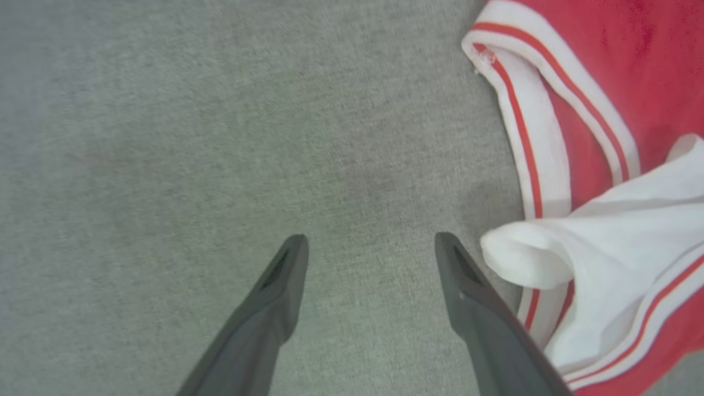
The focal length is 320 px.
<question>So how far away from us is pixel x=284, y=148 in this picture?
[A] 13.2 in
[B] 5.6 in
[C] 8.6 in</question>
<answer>[B]</answer>
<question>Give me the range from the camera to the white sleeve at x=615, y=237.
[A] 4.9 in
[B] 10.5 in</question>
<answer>[A]</answer>
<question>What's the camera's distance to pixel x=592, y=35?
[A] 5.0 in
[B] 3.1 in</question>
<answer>[A]</answer>
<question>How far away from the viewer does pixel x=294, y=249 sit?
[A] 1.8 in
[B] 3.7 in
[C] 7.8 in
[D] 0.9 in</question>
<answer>[B]</answer>
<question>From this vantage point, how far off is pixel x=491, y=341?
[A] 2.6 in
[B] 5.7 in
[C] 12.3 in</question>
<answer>[A]</answer>
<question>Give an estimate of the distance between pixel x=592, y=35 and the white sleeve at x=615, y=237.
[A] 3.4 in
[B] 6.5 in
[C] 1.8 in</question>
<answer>[A]</answer>
